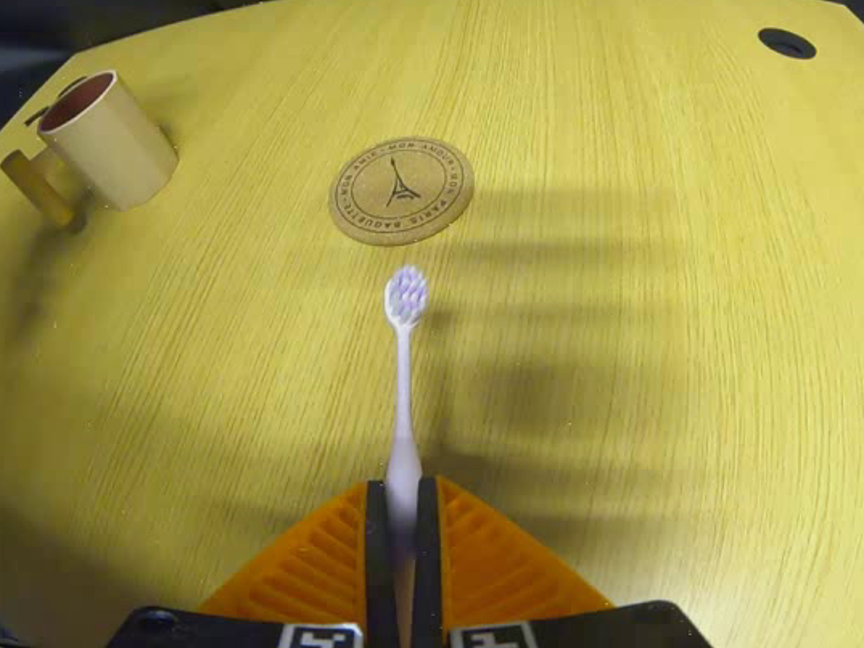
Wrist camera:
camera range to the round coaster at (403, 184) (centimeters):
32.5
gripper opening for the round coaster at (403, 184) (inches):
3.6
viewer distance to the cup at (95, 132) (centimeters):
32.6
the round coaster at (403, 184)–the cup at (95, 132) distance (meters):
0.229
